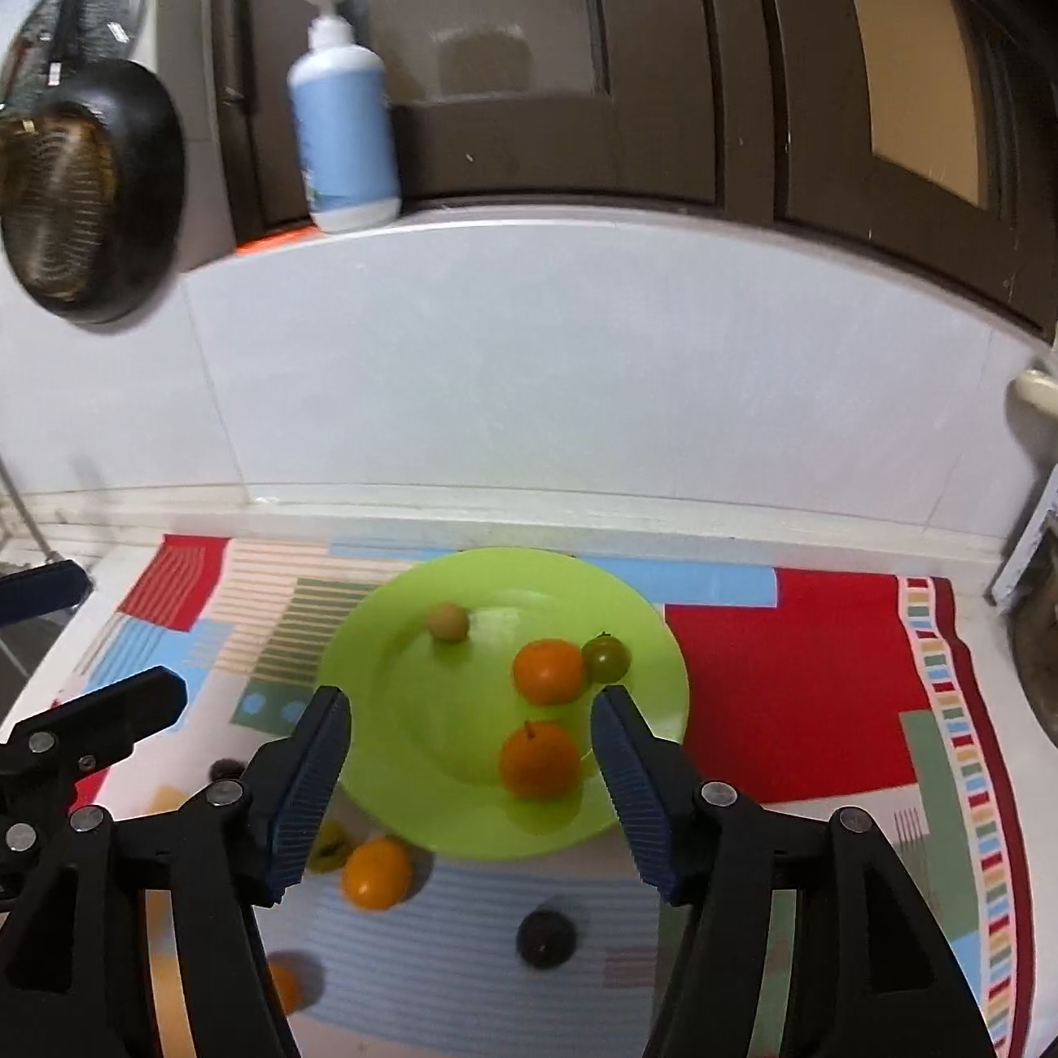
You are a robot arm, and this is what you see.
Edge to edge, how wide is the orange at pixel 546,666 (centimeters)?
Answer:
3.9cm
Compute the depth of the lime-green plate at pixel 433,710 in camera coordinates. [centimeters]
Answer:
28.5cm
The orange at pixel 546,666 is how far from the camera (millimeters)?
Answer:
265mm
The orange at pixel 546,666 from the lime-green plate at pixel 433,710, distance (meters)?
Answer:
0.073m
